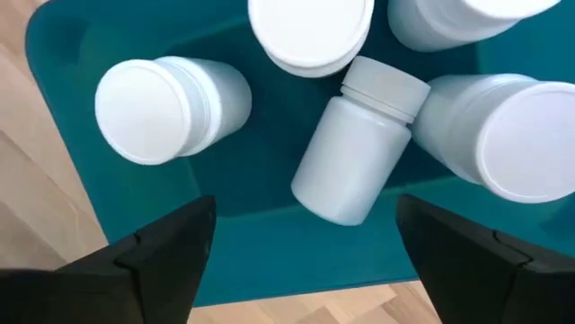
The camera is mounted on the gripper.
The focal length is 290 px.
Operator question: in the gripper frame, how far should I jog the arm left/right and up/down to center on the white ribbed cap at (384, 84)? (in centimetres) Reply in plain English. To center the white ribbed cap at (384, 84) on the tool axis, the gripper moves 2.9 centimetres right and 4.3 centimetres up.
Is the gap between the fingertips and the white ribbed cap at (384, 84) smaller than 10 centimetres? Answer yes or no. yes
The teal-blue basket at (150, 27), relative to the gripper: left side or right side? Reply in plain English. Relative to the gripper, the teal-blue basket at (150, 27) is on the left.
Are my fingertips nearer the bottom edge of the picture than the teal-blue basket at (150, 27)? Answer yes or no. Yes.
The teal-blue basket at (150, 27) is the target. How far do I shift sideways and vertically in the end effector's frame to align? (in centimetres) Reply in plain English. The in-plane displacement from the gripper axis to the teal-blue basket at (150, 27) amounts to 8.2 centimetres left and 6.7 centimetres up.
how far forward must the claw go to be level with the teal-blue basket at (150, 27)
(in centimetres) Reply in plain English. The along-axis distance from the fingertips to the teal-blue basket at (150, 27) works out to 7.2 centimetres.
